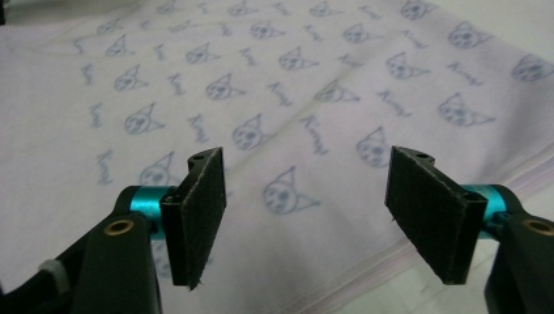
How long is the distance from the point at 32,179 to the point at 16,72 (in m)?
0.147

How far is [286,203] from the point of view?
0.504 feet

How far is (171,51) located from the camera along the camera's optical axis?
25.6 centimetres

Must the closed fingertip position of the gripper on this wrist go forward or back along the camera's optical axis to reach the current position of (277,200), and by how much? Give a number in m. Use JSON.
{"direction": "forward", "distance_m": 0.042}

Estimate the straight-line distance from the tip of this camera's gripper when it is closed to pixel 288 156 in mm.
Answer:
61

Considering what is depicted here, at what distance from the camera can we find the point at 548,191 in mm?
145

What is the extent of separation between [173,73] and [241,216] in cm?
14.7

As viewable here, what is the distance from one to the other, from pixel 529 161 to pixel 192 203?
181 millimetres

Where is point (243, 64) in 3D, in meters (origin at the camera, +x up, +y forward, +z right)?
(0.075, 0.233, -0.027)

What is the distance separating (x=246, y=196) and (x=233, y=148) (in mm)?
37

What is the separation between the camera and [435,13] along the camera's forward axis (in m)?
0.249

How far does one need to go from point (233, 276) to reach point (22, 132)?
199 millimetres

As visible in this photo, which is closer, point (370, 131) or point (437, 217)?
point (437, 217)

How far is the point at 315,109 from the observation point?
0.637 ft

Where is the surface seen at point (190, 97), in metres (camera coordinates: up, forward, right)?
(0.045, 0.215, -0.065)

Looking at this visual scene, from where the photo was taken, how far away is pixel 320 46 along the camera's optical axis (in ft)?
0.776

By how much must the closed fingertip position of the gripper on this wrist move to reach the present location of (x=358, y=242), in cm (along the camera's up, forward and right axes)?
(-3.5, 2.5, 3.1)

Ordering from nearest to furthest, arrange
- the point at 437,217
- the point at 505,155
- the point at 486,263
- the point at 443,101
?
the point at 437,217 < the point at 486,263 < the point at 505,155 < the point at 443,101

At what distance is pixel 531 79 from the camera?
0.192 m

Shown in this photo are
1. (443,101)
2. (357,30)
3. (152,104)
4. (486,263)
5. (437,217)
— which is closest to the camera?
(437,217)

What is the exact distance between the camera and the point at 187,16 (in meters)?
0.294

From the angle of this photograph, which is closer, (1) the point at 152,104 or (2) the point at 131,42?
(1) the point at 152,104

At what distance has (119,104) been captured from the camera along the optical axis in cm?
21.9

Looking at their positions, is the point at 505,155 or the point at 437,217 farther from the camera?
the point at 505,155

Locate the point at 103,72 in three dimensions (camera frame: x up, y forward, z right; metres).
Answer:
(0.074, 0.248, -0.152)

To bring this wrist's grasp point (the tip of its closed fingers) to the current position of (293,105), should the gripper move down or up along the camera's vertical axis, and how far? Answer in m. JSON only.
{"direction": "up", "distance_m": 0.042}

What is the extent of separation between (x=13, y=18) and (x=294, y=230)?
416 mm
